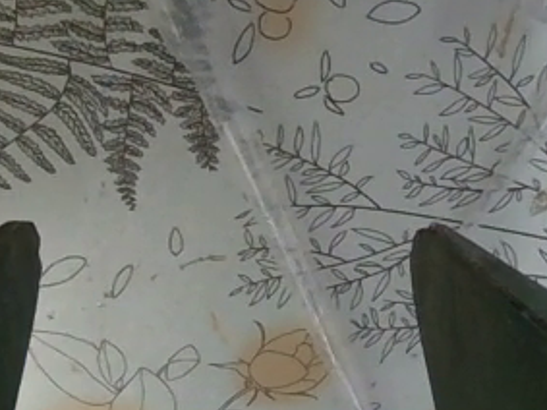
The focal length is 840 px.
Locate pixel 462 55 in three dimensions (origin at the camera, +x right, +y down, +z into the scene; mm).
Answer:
(39, -31, 175)

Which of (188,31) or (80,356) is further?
(80,356)

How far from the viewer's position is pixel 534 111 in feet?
0.591

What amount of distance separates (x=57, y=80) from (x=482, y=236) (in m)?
0.098

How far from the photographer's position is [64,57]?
0.168 m

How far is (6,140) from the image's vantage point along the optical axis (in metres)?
0.173

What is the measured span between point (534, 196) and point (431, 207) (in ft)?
0.075

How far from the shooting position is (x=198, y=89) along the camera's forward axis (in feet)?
0.567

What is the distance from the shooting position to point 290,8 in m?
0.169

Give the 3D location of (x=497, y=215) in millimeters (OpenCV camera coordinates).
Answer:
(49, 2, 188)

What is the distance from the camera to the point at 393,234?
18.7 centimetres

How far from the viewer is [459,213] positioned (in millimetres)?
187

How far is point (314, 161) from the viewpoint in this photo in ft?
0.591

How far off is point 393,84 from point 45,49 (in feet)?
0.238

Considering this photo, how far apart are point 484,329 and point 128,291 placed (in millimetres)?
97

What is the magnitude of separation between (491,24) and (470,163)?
0.099 feet

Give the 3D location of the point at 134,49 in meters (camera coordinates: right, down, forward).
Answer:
(-0.029, -0.032, 0.169)

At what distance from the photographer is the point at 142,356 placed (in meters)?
0.192
